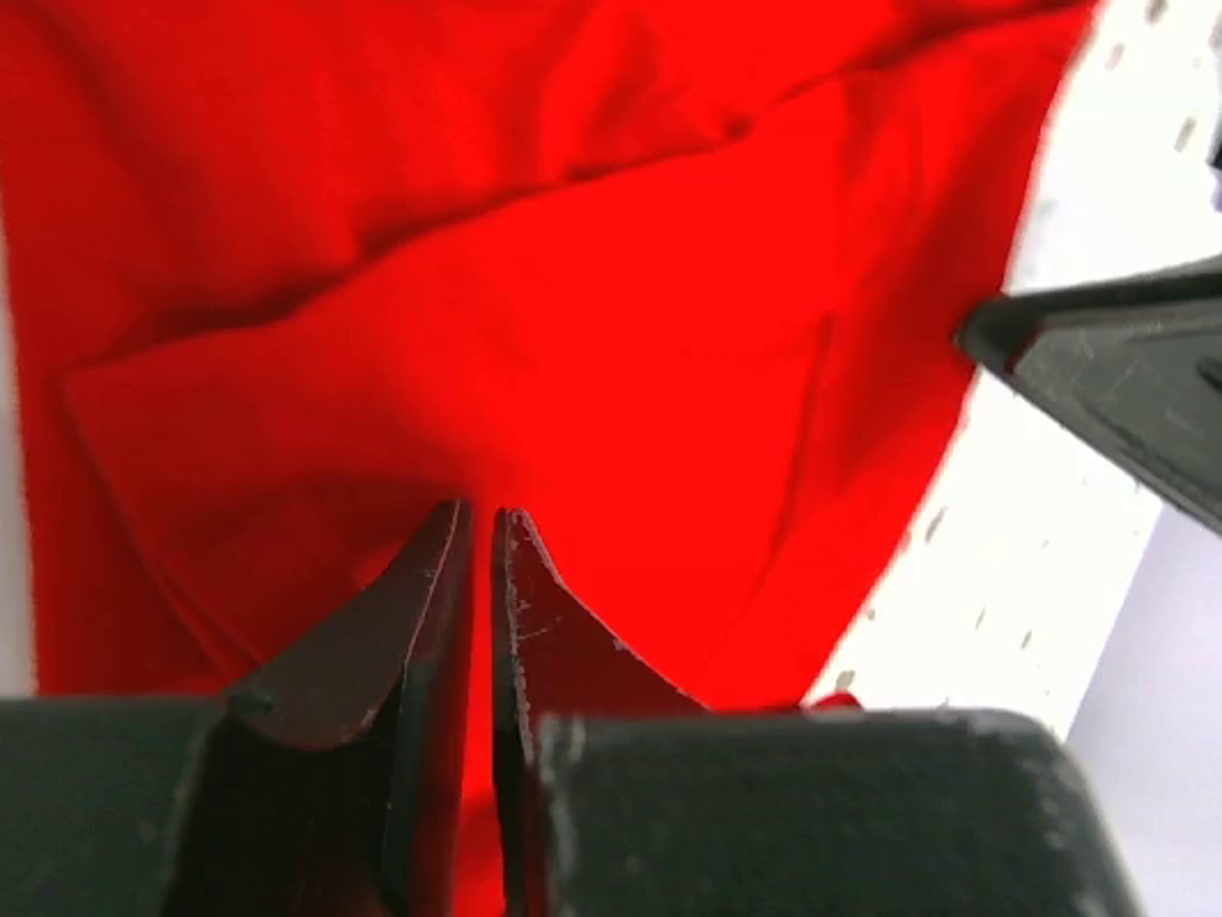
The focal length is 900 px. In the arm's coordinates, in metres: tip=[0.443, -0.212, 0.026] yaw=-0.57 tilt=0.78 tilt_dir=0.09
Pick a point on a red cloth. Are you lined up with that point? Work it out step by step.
Red cloth: pixel (554, 164)
Going straight down, the gripper lands at: (463, 506)
Gap right in the picture ≈ 0.021 m
Gap up in the picture ≈ 0.055 m
Picture right, in the arm's axes = (cos(yaw), sin(yaw)) = (cos(-0.57), sin(-0.57)) = (0.842, -0.540)
Picture up, in the arm's axes = (-sin(yaw), cos(yaw)) = (0.540, 0.842)
Move = gap right · picture right + gap up · picture up = 0.021 · (0.842, -0.540) + 0.055 · (0.540, 0.842) = (0.047, 0.035) m
Target = tip + move = (0.443, -0.212) + (0.047, 0.035) = (0.490, -0.177) m
Length of the move = √(0.047² + 0.035²) = 0.059 m
Lined up (within 0.02 m)? 0.059 ≥ 0.02, so no
